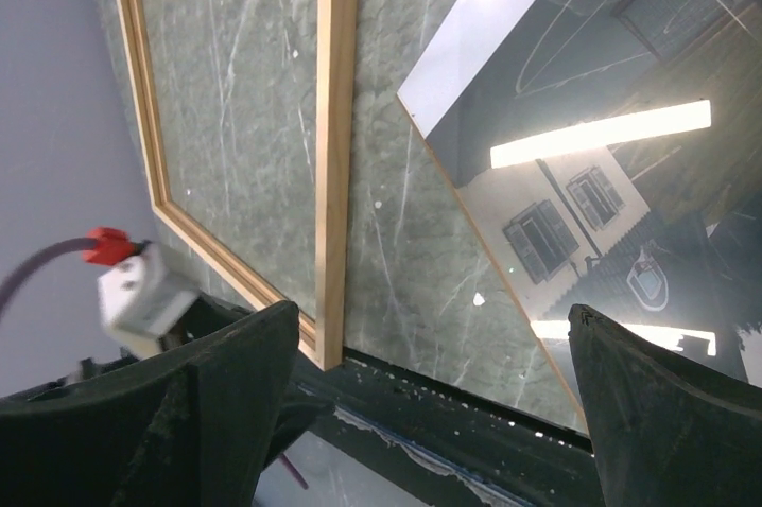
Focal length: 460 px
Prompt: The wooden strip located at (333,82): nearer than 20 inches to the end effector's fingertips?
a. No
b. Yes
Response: b

